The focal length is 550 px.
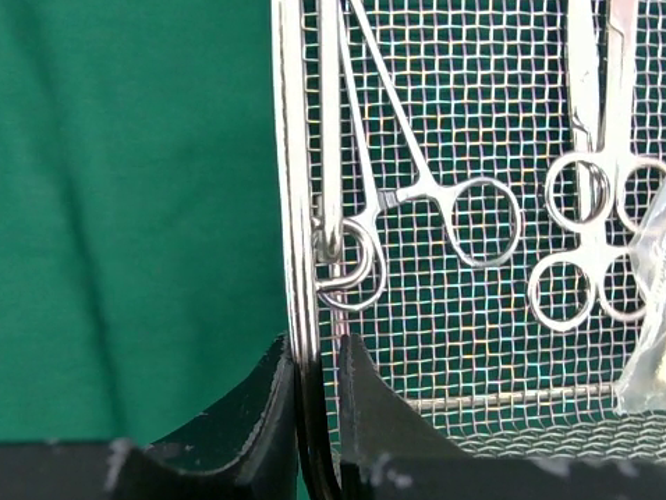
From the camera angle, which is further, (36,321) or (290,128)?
(36,321)

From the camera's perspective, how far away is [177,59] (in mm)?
190

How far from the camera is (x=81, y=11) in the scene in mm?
184

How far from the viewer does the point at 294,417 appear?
0.356ft

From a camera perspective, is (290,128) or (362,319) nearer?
(290,128)

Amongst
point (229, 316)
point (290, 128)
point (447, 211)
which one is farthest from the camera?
point (229, 316)

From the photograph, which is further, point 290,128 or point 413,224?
point 413,224

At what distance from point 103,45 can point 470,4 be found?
12.2 cm

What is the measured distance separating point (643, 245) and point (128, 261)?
0.177m

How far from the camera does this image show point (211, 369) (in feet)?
0.671

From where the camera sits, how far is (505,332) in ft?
0.609

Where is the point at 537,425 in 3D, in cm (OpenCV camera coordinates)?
(6.9, 6.0, 18.1)

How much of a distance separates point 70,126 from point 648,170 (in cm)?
19.6

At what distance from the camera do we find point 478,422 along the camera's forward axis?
0.594ft

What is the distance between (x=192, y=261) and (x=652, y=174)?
164mm

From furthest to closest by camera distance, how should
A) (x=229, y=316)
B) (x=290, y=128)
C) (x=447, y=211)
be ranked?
(x=229, y=316)
(x=447, y=211)
(x=290, y=128)

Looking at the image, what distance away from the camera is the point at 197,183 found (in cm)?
19.6

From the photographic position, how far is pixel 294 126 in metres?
0.114

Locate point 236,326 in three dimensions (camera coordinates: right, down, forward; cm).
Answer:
(-3.6, 2.9, 20.4)

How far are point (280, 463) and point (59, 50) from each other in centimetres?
16.0

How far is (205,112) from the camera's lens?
0.636 ft

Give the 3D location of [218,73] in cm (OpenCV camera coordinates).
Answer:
(-3.9, -6.1, 19.3)

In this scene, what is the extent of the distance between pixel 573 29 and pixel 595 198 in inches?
2.21
